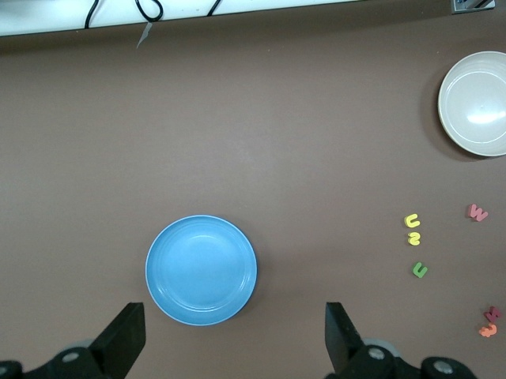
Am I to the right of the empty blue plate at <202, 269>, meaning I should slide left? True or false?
True.
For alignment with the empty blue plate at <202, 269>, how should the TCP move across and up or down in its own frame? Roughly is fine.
You'd move 9 cm left and 11 cm down.
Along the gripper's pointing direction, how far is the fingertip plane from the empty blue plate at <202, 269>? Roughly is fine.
39 cm from the fingertips.
